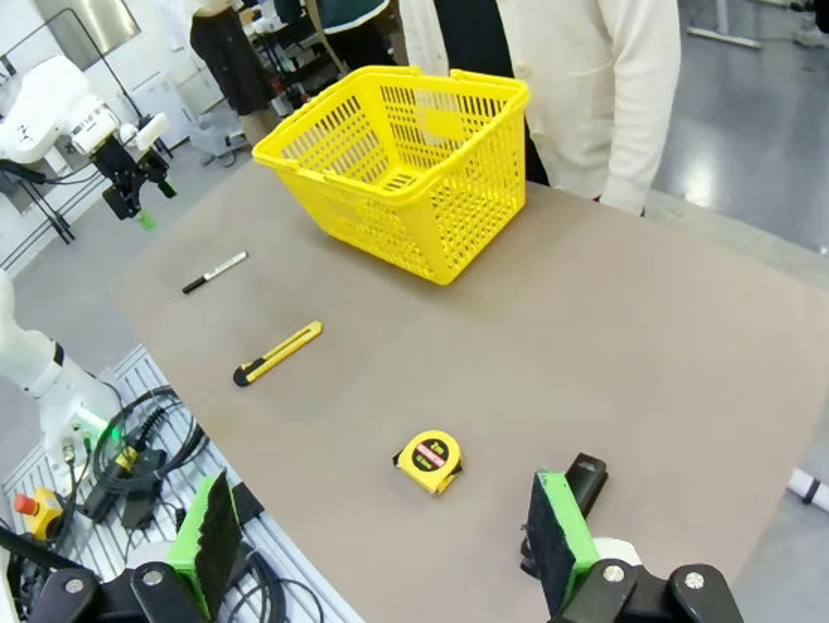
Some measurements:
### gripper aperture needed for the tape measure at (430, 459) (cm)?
I'd estimate 5.6 cm.

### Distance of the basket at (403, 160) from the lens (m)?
The basket at (403, 160) sits about 0.913 m away.

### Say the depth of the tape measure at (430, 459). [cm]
Maybe 53.4 cm.

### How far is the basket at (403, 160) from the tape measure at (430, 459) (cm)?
Best guess: 55.9 cm.

